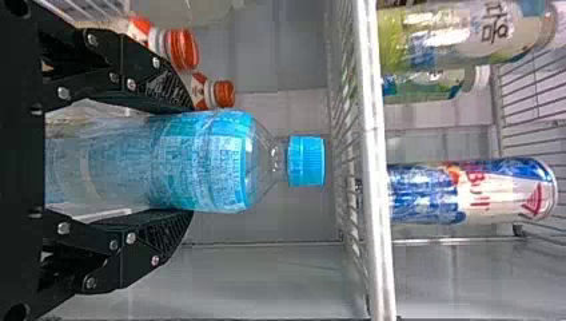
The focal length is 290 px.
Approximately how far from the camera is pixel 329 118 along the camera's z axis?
1.714ft

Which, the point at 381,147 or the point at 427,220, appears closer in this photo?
the point at 381,147

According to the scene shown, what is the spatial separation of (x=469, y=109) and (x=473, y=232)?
0.21 m

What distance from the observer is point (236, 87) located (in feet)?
1.82

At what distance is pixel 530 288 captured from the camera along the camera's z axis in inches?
10.37

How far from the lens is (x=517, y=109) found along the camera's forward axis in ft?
1.55

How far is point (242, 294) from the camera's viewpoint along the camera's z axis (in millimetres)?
288

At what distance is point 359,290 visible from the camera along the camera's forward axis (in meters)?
0.28

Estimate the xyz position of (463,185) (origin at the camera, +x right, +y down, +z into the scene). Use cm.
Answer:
(13.3, 2.0, 21.7)

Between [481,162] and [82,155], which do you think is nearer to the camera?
[82,155]

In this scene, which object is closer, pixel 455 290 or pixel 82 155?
pixel 82 155

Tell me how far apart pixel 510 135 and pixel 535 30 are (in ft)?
0.99

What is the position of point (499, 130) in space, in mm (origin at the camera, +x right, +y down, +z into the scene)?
(356, -48, 481)

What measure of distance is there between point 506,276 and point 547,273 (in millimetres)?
45

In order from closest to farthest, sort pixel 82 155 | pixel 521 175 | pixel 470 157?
pixel 82 155 < pixel 521 175 < pixel 470 157

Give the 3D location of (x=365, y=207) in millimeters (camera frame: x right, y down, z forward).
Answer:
(49, 31, 185)

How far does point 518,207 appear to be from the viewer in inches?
8.39

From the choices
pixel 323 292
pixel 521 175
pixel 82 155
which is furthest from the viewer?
pixel 323 292

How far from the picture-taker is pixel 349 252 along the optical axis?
412 millimetres

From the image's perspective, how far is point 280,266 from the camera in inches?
14.77

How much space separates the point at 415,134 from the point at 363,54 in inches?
14.95

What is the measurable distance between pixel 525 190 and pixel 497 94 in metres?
0.35

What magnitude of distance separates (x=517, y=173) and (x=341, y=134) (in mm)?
245
